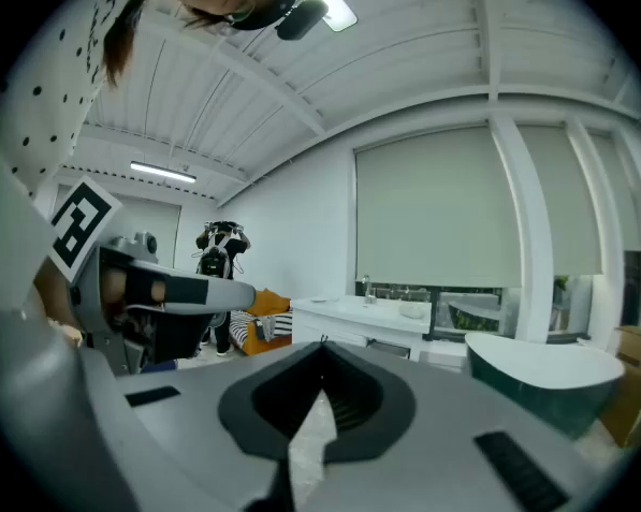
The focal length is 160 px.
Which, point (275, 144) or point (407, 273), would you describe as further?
point (275, 144)

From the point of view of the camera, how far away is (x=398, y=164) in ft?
4.84

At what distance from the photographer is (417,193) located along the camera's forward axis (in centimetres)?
135.7

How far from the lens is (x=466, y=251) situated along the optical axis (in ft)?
3.52

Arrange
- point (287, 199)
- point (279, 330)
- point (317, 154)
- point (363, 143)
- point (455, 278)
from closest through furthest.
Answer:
point (455, 278), point (279, 330), point (363, 143), point (317, 154), point (287, 199)

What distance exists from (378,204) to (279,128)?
5.288 ft

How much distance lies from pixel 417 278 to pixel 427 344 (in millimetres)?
603

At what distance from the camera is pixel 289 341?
1529 mm

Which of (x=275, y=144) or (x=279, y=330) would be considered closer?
(x=279, y=330)

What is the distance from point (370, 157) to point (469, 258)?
1481 mm

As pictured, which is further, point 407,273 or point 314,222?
point 314,222

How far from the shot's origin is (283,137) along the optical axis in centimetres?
194.9

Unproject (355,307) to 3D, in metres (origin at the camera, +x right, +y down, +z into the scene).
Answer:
(0.300, 0.438, 1.317)

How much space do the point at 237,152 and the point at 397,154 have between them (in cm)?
230.9

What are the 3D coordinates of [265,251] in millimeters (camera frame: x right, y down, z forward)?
(-832, -66, 2396)

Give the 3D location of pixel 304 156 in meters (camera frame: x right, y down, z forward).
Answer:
(-0.237, -1.430, 2.108)

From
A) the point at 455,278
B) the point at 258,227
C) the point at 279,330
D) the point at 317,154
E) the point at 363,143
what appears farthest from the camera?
the point at 258,227

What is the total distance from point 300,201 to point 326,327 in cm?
158.5

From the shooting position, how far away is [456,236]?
112.8 cm

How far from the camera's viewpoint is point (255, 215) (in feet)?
8.90

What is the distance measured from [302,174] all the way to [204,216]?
3.10m

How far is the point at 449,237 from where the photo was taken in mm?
1168

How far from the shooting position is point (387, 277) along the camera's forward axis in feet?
4.86
